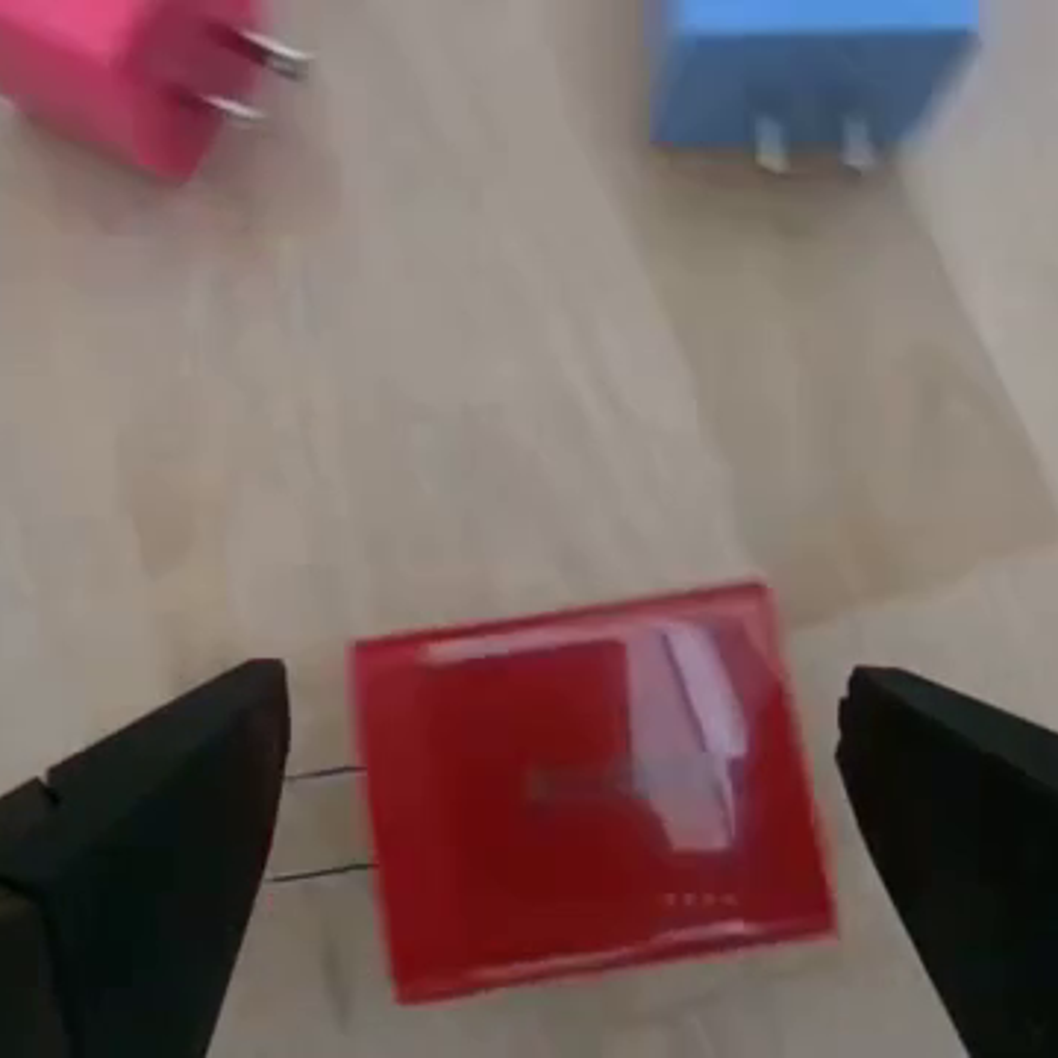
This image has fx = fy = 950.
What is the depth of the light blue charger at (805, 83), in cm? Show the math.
True span ≈ 4.3 cm
Opposite edges: (656, 83), (944, 83)
Span in the image = 944 − 656 = 288 px
Depth = focal length × true span / span in the image = 950 × 4.3 / 288 = 14.2 cm
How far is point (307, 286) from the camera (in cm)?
15.9
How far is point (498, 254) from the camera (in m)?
0.159
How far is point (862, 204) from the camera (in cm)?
15.8
